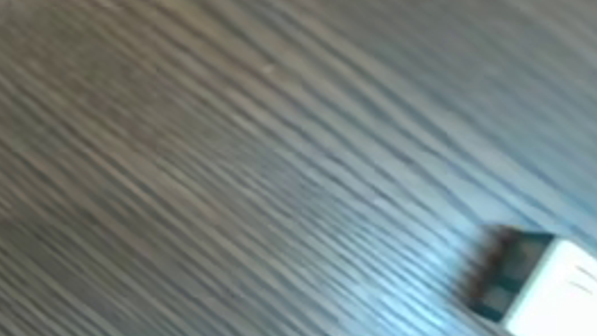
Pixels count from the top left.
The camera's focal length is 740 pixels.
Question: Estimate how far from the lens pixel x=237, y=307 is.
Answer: 22.1 centimeters.

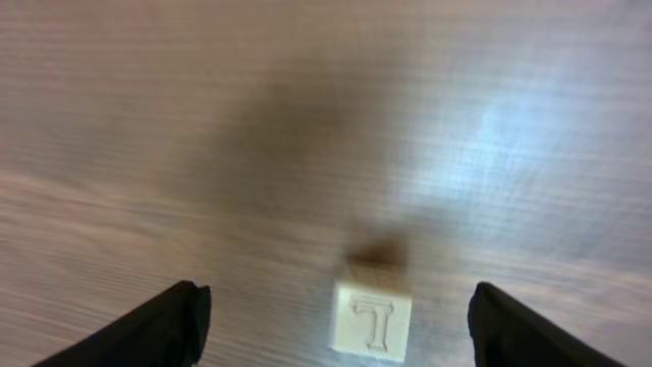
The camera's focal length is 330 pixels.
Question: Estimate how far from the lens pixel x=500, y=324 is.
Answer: 7.8 centimeters.

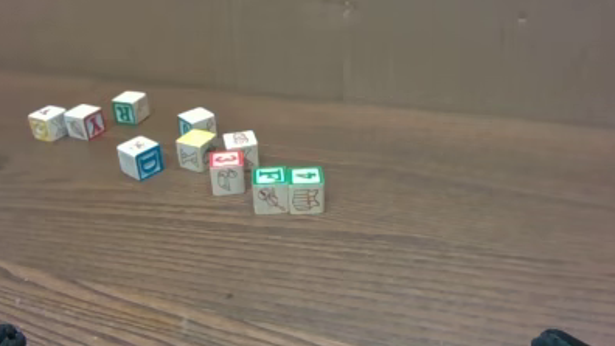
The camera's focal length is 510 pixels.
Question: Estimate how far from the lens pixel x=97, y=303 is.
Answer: 34.8 centimeters.

